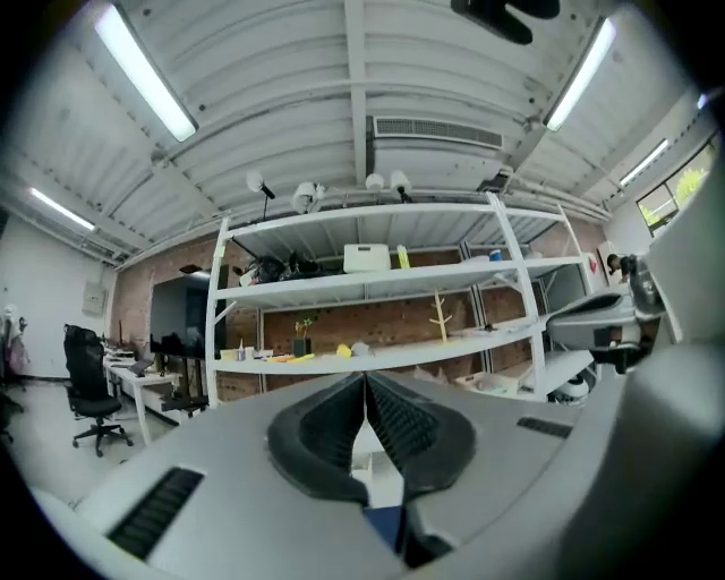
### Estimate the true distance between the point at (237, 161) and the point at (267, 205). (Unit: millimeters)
The distance is about 586 mm.

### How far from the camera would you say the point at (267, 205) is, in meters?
About 1.670 m from the camera.

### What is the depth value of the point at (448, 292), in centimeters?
It's about 148.2 cm away.

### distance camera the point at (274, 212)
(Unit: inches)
Somewhere near 69.8 in.

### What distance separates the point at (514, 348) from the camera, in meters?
It's roughly 1.326 m from the lens.

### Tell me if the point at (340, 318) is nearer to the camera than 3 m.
yes

